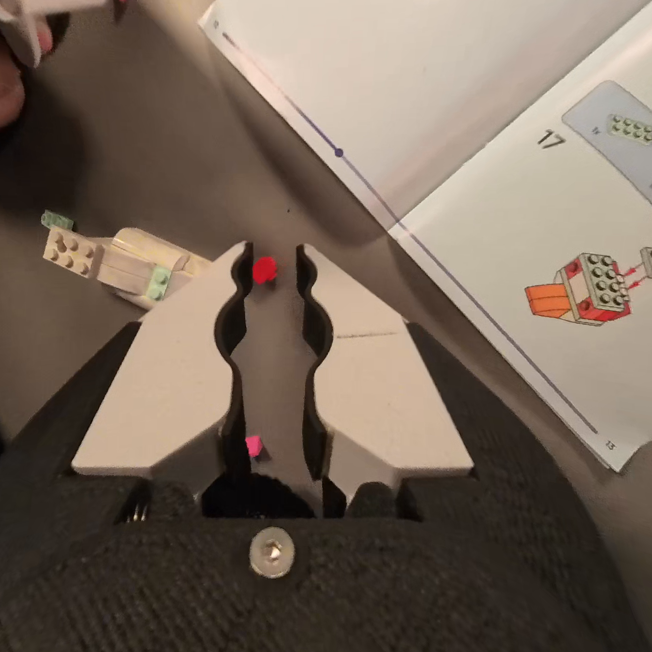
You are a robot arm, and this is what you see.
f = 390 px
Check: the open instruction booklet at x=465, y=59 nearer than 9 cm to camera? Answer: No
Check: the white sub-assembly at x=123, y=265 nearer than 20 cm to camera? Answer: Yes
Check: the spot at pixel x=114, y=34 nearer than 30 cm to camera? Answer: Yes
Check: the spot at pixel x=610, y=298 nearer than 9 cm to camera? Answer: No
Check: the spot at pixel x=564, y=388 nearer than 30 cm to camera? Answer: Yes
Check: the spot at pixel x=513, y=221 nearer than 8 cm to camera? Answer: No
